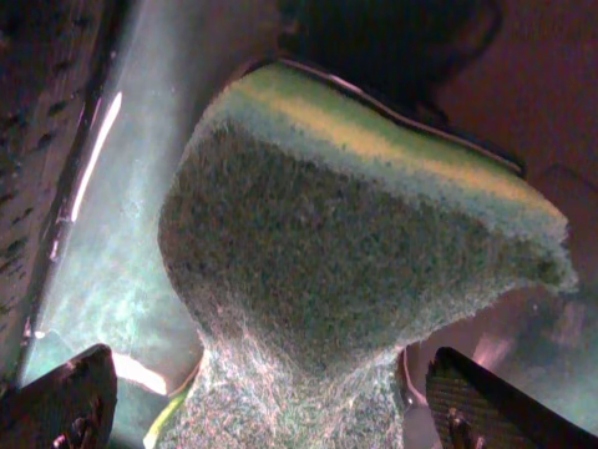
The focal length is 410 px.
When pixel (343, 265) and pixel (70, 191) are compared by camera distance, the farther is pixel (70, 191).
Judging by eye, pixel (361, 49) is eight centimetres from the camera.
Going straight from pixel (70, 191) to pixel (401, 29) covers nine centimetres.
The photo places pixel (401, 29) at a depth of eight centimetres.
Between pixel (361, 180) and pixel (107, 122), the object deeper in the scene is pixel (107, 122).
